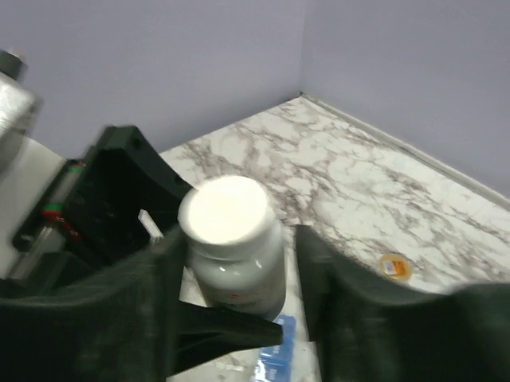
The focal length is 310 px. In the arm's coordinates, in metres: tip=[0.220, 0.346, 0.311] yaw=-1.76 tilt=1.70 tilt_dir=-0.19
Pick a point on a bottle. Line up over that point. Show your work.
Bottle: at (235, 239)
Going straight down, the gripper lands at: (242, 230)
Offset right in the image ≈ -0.002 m
Offset up in the image ≈ -0.019 m
Image right, in the arm's axes = (cos(yaw), sin(yaw)) = (cos(-1.76), sin(-1.76)) = (-0.188, -0.982)
Image up, in the arm's axes = (-sin(yaw), cos(yaw)) = (0.982, -0.188)
Move = offset right × image right + offset up × image up = -0.002 × (-0.188, -0.982) + (-0.019) × (0.982, -0.188) = (-0.018, 0.006) m
Target = tip + move = (0.220, 0.346) + (-0.018, 0.006) = (0.202, 0.352) m
Length of the move = √((-0.018)² + 0.006²) = 0.019 m
Lined up before the move (within 0.02 m)? 0.019 < 0.02, so yes
